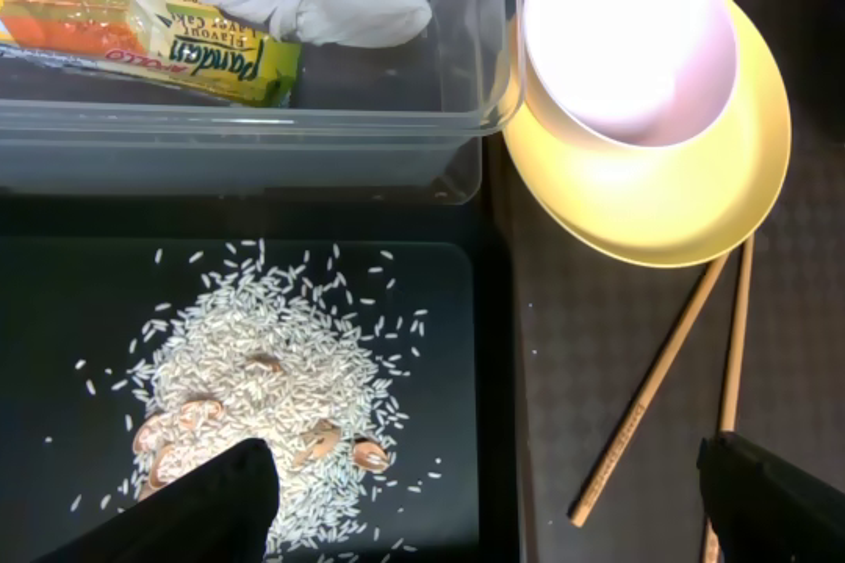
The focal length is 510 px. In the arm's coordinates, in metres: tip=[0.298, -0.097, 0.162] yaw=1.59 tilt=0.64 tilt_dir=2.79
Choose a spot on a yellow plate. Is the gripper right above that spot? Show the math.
Yellow plate: pixel (667, 204)
Where the gripper would land: (397, 391)
Offset right in the picture: about 0.153 m
Offset up in the picture: about 0.107 m
Picture right, in the arm's axes = (cos(yaw), sin(yaw)) = (cos(1.59), sin(1.59)) = (-0.019, 1.000)
Picture up, in the arm's axes = (-sin(yaw), cos(yaw)) = (-1.000, -0.019)
Move = offset right * picture right + offset up * picture up = 0.153 * (-0.019, 1.000) + 0.107 * (-1.000, -0.019) = (-0.110, 0.151) m
Goal = tip + move = (0.298, -0.097) + (-0.110, 0.151) = (0.188, 0.054) m
Length of the move = sqrt((-0.110)^2 + 0.151^2) = 0.187 m
Lined up (within 0.02 m)? 0.187 >= 0.02, so no
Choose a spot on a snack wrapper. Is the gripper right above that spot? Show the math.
Snack wrapper: pixel (185, 46)
Where the gripper would land: (397, 391)
Offset right in the picture: about -0.105 m
Offset up in the picture: about 0.160 m
Picture right, in the arm's axes = (cos(yaw), sin(yaw)) = (cos(1.59), sin(1.59)) = (-0.019, 1.000)
Picture up, in the arm's axes = (-sin(yaw), cos(yaw)) = (-1.000, -0.019)
Move = offset right * picture right + offset up * picture up = -0.105 * (-0.019, 1.000) + 0.160 * (-1.000, -0.019) = (-0.158, -0.108) m
Goal = tip + move = (0.298, -0.097) + (-0.158, -0.108) = (0.140, -0.205) m
Length of the move = sqrt((-0.158)^2 + (-0.108)^2) = 0.191 m
Lined up (within 0.02 m)? 0.191 >= 0.02, so no
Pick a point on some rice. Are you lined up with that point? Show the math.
Rice: pixel (177, 446)
Where the gripper would land: (397, 391)
Offset right in the picture: about -0.097 m
Offset up in the picture: about -0.023 m
Picture right, in the arm's axes = (cos(yaw), sin(yaw)) = (cos(1.59), sin(1.59)) = (-0.019, 1.000)
Picture up, in the arm's axes = (-sin(yaw), cos(yaw)) = (-1.000, -0.019)
Move = offset right * picture right + offset up * picture up = -0.097 * (-0.019, 1.000) + (-0.023) * (-1.000, -0.019) = (0.025, -0.097) m
Goal = tip + move = (0.298, -0.097) + (0.025, -0.097) = (0.323, -0.194) m
Length of the move = sqrt(0.025^2 + (-0.097)^2) = 0.100 m
Lined up (within 0.02 m)? 0.100 >= 0.02, so no
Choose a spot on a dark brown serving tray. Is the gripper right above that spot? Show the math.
Dark brown serving tray: pixel (841, 344)
Where the gripper would land: (397, 391)
Offset right in the picture: about 0.281 m
Offset up in the picture: about 0.026 m
Picture right, in the arm's axes = (cos(yaw), sin(yaw)) = (cos(1.59), sin(1.59)) = (-0.019, 1.000)
Picture up, in the arm's axes = (-sin(yaw), cos(yaw)) = (-1.000, -0.019)
Move = offset right * picture right + offset up * picture up = 0.281 * (-0.019, 1.000) + 0.026 * (-1.000, -0.019) = (-0.031, 0.281) m
Goal = tip + move = (0.298, -0.097) + (-0.031, 0.281) = (0.267, 0.184) m
Length of the move = sqrt((-0.031)^2 + 0.281^2) = 0.283 m
Lined up (within 0.02 m)? 0.283 >= 0.02, so no
